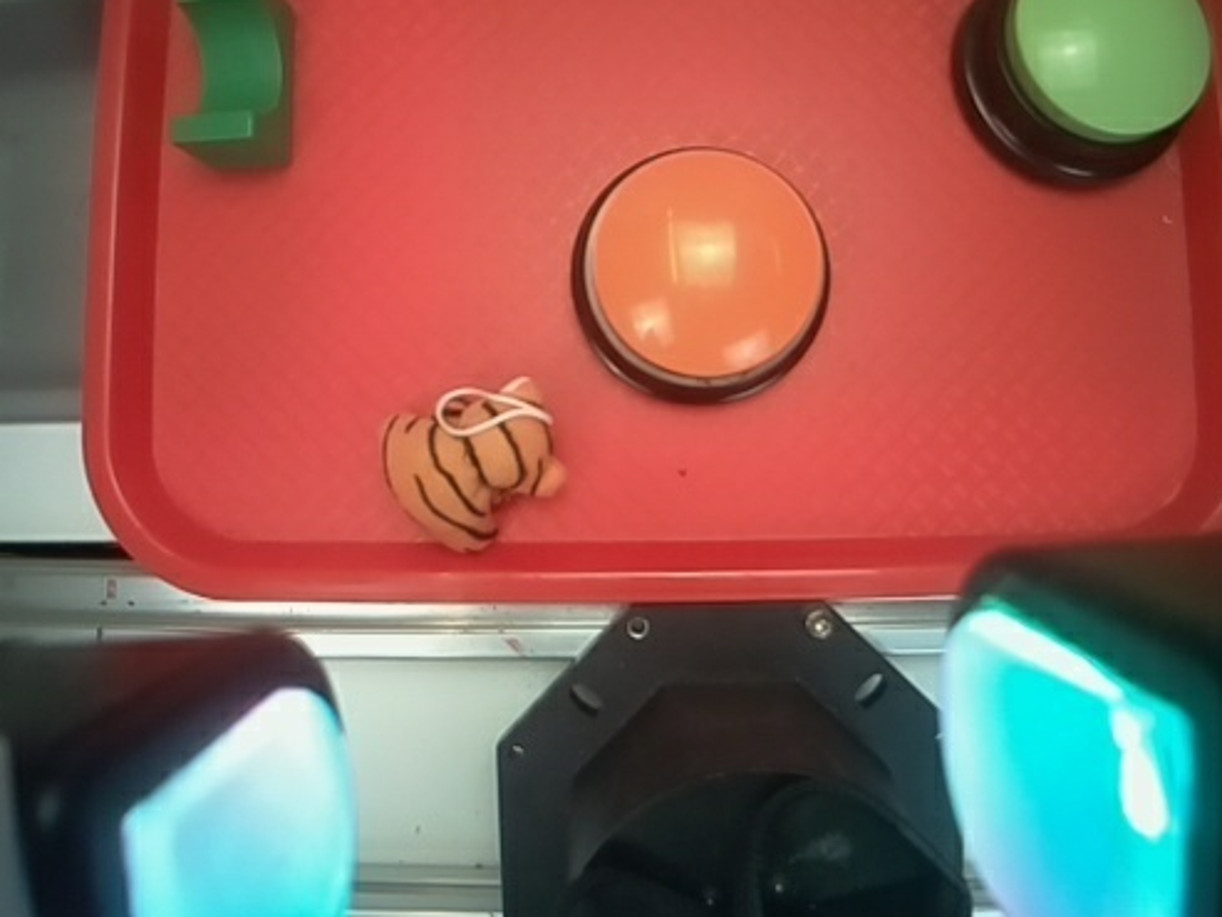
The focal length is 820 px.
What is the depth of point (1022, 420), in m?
0.288
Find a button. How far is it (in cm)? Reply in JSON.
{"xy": [702, 268], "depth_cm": 25.8}
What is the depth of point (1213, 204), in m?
0.286
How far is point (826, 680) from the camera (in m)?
0.260
